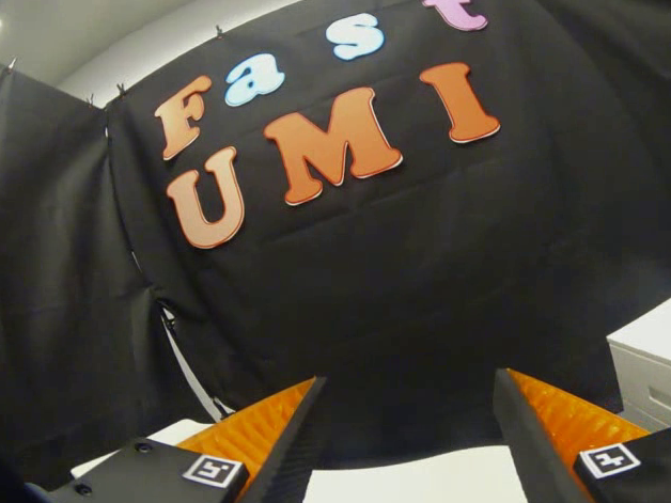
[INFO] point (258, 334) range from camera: 109.8 cm.
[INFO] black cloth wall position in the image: (377, 291)
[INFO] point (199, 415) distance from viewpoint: 108.3 cm.
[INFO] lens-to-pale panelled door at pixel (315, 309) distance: Can't see any pale panelled door.
